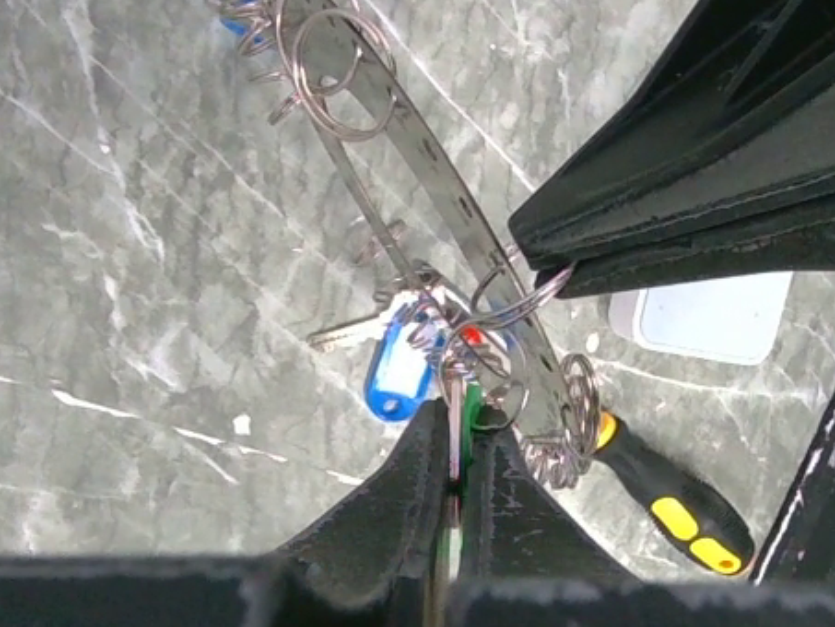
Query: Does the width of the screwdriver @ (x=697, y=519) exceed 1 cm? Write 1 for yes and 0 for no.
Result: 1
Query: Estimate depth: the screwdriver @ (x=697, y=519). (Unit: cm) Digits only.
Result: 33.8
